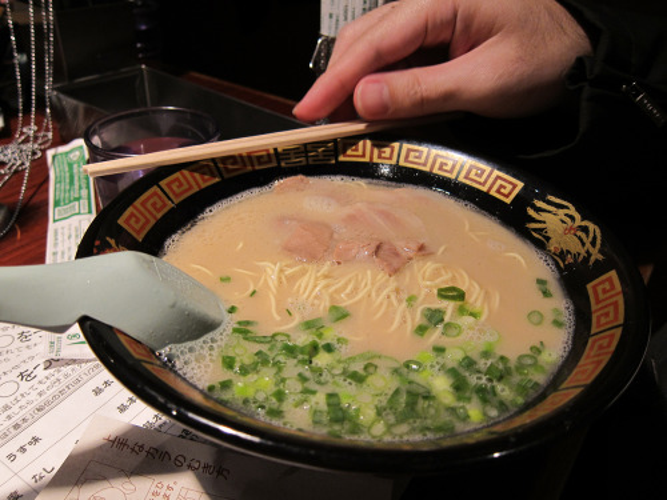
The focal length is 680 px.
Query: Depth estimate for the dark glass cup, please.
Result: 35.5 centimeters
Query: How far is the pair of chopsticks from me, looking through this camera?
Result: 30.4 centimeters
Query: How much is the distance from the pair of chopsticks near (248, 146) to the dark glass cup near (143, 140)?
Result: 8.0 centimeters
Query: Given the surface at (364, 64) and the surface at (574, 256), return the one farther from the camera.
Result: the surface at (364, 64)
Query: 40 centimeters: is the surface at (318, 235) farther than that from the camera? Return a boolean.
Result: false
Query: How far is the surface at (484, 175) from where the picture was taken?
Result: 31.4 centimeters
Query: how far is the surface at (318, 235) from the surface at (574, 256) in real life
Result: 10.8 centimeters
